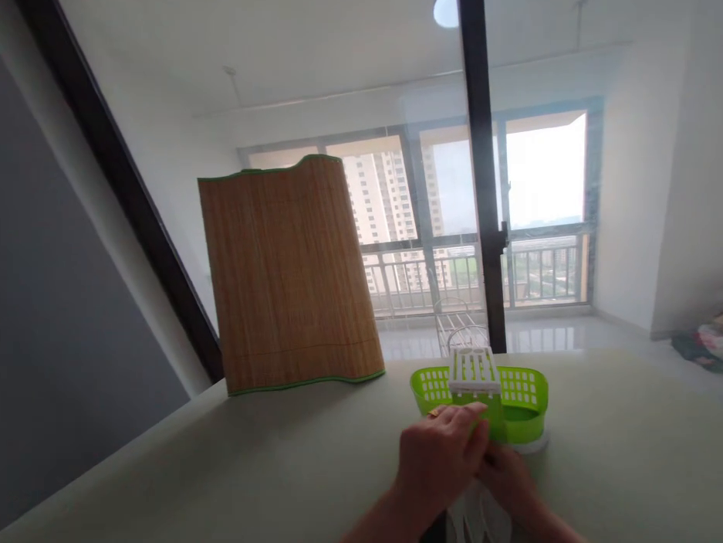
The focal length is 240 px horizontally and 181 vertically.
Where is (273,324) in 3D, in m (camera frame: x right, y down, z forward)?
(-0.236, 0.201, 0.751)

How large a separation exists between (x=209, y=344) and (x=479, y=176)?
1327 millimetres

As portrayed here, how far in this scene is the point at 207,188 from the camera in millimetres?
848

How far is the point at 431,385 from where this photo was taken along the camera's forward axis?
476mm

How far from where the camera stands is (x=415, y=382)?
451 mm

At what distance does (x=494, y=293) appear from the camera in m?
0.737

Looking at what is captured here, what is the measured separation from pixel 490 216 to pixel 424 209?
1326mm

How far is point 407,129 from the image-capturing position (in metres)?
2.159

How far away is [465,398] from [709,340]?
2.557m

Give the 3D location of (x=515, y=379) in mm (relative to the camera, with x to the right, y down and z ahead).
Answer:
(302, 281, 410)

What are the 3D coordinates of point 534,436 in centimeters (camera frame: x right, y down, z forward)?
(28.2, 35.9, 32.9)

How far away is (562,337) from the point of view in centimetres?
257.6

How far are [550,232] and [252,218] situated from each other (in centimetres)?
93.0

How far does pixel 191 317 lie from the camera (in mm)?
1125

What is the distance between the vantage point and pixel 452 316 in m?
1.577

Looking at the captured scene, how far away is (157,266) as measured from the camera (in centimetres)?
107.8
